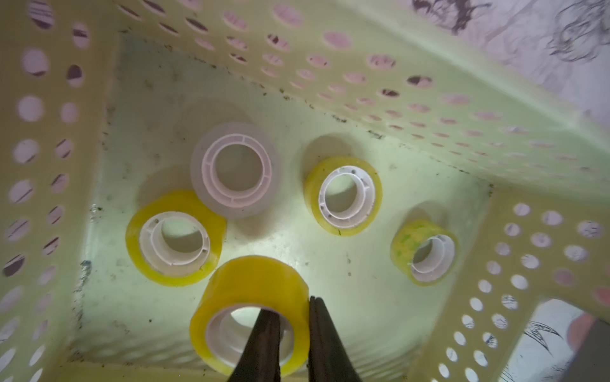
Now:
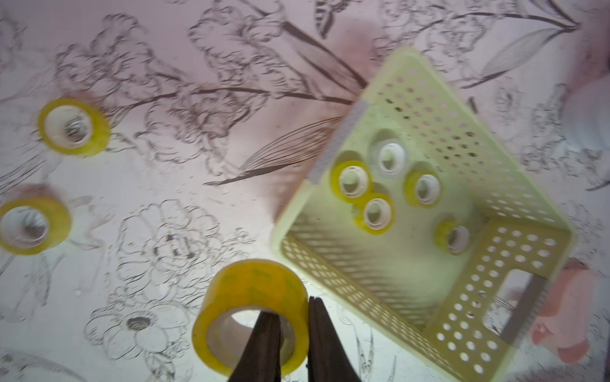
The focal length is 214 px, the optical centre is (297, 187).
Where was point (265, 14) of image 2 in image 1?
out of view
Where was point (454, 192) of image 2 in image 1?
[414, 166]
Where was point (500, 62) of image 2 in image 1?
out of view
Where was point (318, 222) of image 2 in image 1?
[147, 329]
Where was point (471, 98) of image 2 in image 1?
out of view
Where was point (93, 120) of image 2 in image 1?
out of view
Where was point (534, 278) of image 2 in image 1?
[603, 333]
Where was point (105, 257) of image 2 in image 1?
out of view
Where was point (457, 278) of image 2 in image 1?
[448, 300]
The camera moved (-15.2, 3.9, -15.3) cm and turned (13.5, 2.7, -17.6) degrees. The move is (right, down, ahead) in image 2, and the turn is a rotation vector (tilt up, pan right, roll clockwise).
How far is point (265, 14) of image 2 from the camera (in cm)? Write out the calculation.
Same point in image 1: out of view, so can't triangulate
Depth ≈ 23.7 cm
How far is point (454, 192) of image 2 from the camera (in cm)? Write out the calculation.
Same point in image 1: (414, 166)
Lens distortion: small
Corrected for the turn = (414, 166) rotated by (-13.5, -2.7, 17.6) degrees = (397, 251)
Disparity in y = 251 − 192 = 59 px
Pixels from centre = 251 − 187 = 64 px
Depth = (focal length × move down − pixels from centre × move ahead) ÷ disparity = (214 × 3.9 − 64 × (-15.3)) ÷ 59 = (834.6 − (-979.2)) ÷ 59 = 1813.8 ÷ 59 = 30.7 cm
